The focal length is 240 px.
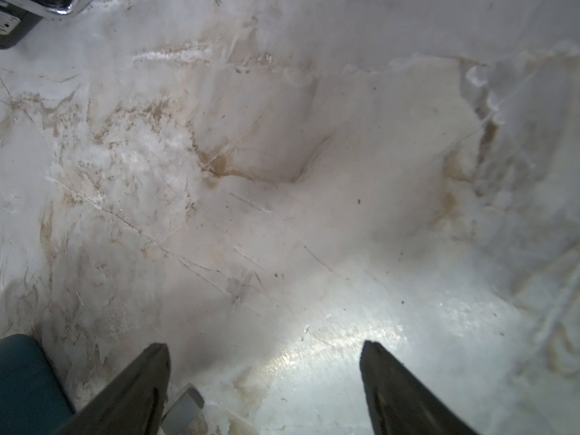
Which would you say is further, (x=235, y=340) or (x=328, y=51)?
(x=235, y=340)

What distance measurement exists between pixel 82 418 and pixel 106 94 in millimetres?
204

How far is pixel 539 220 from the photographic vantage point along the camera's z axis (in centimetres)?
10.9

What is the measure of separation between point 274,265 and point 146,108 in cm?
13.8

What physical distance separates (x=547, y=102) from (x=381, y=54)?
0.064 metres

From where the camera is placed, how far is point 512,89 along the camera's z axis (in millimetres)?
105

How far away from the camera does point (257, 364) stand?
0.550 ft

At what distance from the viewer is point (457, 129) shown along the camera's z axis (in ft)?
0.368

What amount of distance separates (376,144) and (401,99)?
0.020 metres

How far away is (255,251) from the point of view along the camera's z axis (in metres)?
0.154

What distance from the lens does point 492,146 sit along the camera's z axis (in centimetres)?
11.0

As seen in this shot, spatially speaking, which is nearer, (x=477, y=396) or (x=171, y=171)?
(x=477, y=396)

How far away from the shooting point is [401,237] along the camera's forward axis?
126 mm

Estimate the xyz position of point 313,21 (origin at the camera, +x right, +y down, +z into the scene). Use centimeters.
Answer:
(1.1, -9.1, 12.3)

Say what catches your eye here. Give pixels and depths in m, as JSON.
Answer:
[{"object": "drive", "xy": [183, 408], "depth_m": 0.193}]

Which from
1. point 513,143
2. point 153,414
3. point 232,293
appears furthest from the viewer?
point 232,293

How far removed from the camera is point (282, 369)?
0.161 m

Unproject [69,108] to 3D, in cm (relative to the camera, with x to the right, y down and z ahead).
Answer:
(-19.2, -8.9, 19.3)
